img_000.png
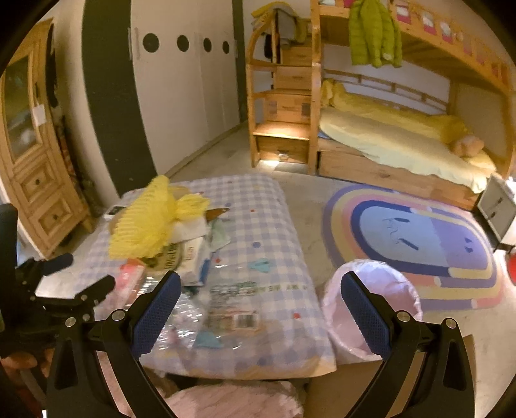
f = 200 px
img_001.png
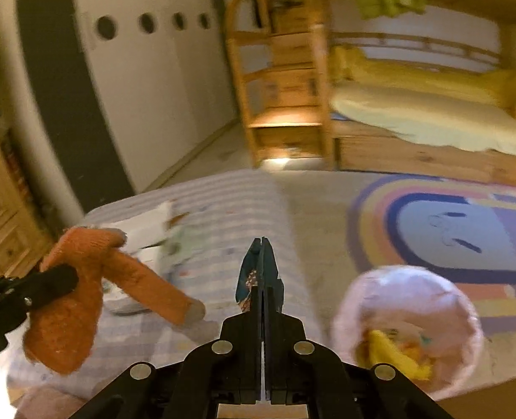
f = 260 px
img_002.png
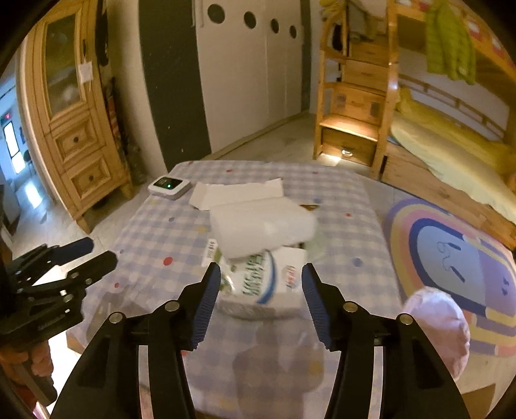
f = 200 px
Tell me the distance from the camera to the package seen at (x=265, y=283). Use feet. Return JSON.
{"estimate_ft": 0.6}
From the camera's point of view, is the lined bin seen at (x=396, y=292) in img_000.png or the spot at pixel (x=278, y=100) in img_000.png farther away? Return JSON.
{"estimate": "spot at pixel (x=278, y=100) in img_000.png"}
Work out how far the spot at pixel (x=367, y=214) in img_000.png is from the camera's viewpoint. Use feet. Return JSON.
{"estimate_ft": 3.4}
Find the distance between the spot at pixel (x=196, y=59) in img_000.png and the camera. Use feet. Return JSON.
{"estimate_ft": 4.2}
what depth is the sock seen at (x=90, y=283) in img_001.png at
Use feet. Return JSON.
{"estimate_ft": 0.5}
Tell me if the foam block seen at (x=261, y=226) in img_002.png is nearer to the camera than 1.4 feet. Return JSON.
{"estimate": true}
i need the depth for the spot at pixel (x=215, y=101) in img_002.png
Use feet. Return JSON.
{"estimate_ft": 3.8}
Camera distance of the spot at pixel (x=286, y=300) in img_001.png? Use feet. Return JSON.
{"estimate_ft": 0.9}
